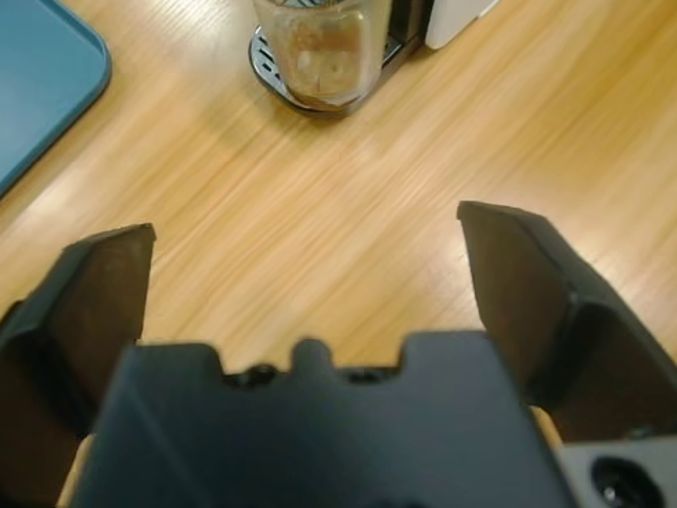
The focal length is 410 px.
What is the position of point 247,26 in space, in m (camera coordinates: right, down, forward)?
(-0.067, -0.166, 0.297)

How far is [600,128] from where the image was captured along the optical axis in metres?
0.270

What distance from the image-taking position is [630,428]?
7.0 cm

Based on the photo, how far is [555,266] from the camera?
3.33 inches

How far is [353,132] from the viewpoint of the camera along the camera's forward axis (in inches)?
10.90

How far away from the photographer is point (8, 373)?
2.55 inches

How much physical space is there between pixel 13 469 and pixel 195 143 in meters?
0.249

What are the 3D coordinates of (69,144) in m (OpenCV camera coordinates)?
(-0.195, -0.079, 0.284)

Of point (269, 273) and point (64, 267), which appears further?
point (269, 273)

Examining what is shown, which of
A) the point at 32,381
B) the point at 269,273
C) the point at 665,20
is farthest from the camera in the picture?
the point at 665,20

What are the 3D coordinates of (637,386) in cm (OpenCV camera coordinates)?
(4.8, 2.2, 7.0)

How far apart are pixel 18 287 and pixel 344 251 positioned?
0.730ft

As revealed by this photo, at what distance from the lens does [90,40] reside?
0.296 meters

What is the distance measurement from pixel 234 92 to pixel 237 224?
0.098 metres

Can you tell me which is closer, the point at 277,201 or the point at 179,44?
the point at 277,201

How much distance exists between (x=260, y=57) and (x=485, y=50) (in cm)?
15.0

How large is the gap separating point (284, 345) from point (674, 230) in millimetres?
242

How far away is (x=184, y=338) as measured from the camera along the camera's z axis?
25.4cm

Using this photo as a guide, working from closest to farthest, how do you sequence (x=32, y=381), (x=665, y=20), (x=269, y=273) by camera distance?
(x=32, y=381) → (x=269, y=273) → (x=665, y=20)

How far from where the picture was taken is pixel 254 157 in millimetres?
276

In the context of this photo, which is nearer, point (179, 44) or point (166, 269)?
point (166, 269)

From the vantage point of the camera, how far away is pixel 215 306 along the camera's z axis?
0.257 meters

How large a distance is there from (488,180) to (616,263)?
0.087 metres
